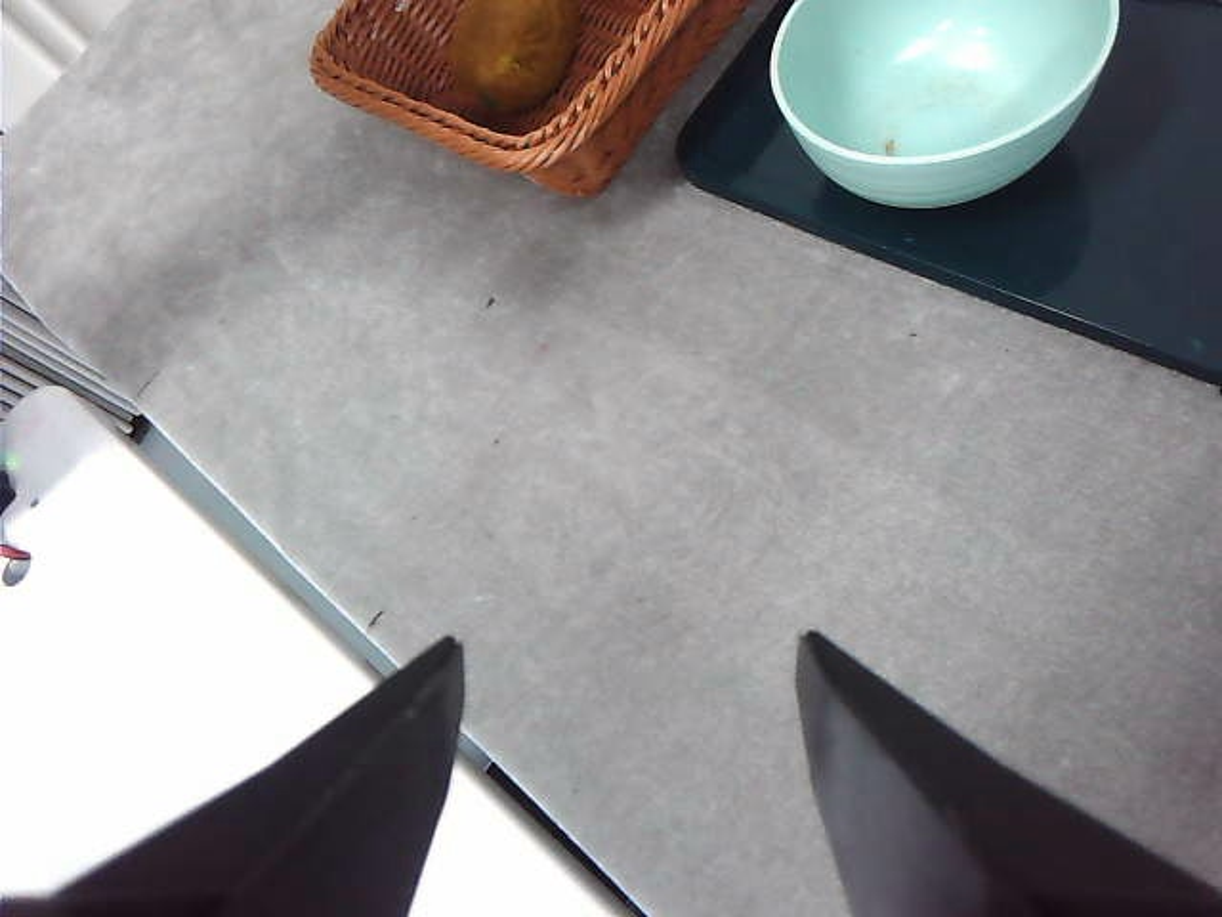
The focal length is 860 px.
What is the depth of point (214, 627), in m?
0.392
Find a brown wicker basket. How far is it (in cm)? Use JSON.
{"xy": [379, 58], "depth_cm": 46.8}
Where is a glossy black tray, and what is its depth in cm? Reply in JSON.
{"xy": [1100, 243], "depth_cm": 32.0}
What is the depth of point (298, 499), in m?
0.409
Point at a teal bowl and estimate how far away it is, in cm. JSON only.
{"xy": [927, 104], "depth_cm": 36.9}
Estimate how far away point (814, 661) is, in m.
0.111
